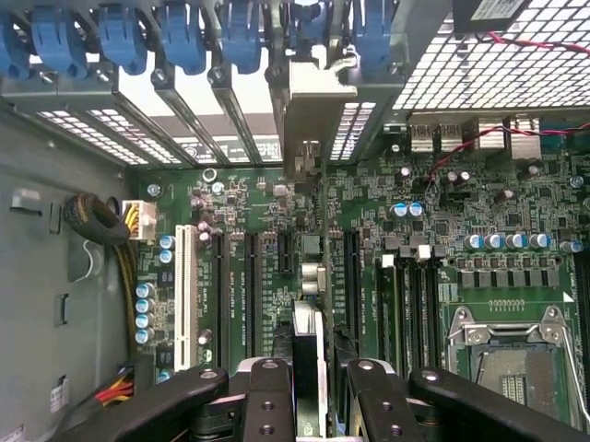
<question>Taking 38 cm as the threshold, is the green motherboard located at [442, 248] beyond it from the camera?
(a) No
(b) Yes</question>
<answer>(a)</answer>
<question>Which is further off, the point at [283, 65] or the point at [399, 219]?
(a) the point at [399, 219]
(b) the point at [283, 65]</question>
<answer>(a)</answer>
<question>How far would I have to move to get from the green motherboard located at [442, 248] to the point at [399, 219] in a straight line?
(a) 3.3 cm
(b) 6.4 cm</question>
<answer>(a)</answer>
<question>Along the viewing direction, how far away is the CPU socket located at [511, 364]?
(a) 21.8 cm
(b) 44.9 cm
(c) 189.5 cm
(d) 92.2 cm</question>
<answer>(a)</answer>
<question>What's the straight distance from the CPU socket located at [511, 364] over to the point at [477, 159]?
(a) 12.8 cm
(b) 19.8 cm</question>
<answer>(a)</answer>
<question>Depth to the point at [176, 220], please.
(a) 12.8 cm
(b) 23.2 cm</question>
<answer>(b)</answer>
